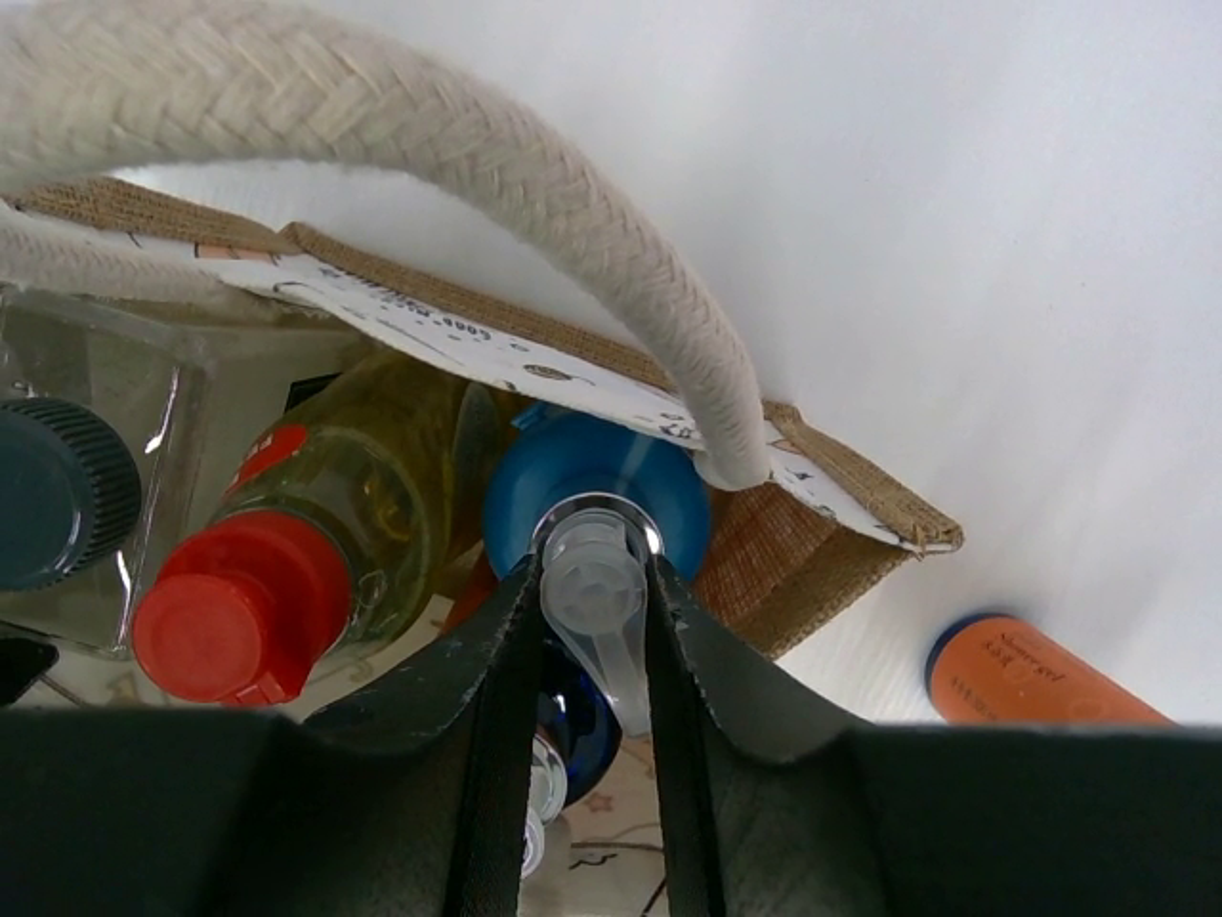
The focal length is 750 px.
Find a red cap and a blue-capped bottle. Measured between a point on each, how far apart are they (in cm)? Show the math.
Red cap: pixel (249, 600), depth ≈ 11.2 cm
Blue-capped bottle: pixel (596, 495), depth ≈ 15.4 cm
Difference in the image plane ≈ 5.4 cm
Depth difference = 15.4 - 11.2 = 4.2 cm
Straight-line distance = √(difference in the image plane² + depth difference²) = √(5.4² + 4.2²) = 6.8 cm
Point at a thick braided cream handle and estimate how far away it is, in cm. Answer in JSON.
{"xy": [111, 85], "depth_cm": 4.6}
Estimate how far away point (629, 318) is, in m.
0.07
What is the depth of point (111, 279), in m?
0.12
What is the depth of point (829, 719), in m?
0.07
